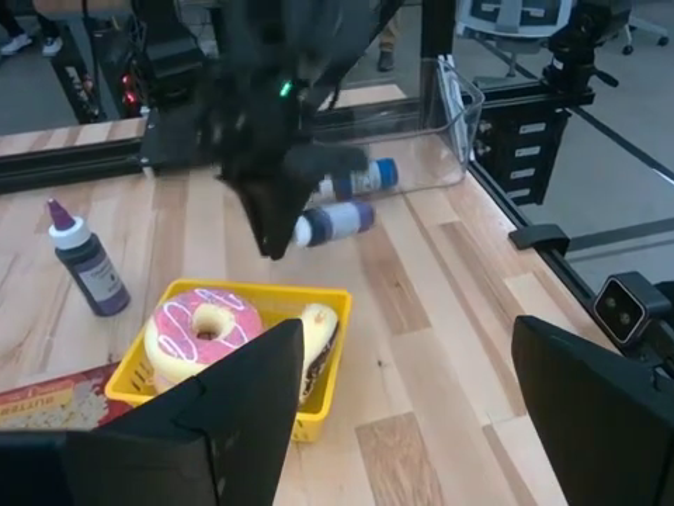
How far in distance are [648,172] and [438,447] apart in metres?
2.356

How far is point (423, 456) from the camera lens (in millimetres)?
319

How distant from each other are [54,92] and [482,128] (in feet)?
11.596

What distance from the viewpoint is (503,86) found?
2.490 ft

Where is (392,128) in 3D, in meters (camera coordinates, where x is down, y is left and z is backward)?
(-0.192, -0.087, -0.701)

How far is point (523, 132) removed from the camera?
29.20 inches

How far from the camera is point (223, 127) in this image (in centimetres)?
31.4

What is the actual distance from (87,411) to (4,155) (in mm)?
542

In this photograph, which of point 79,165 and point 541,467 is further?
point 79,165

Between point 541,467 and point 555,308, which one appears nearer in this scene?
point 541,467

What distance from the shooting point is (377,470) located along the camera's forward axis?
1.033 feet

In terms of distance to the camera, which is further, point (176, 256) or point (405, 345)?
point (176, 256)

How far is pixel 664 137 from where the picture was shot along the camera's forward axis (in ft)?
7.706

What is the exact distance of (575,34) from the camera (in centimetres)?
66.3

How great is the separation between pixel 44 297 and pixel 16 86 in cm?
380.5

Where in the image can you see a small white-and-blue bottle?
[336,222]

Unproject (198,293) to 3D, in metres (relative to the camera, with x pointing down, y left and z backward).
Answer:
(0.031, 0.106, -0.361)

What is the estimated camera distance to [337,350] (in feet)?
1.061
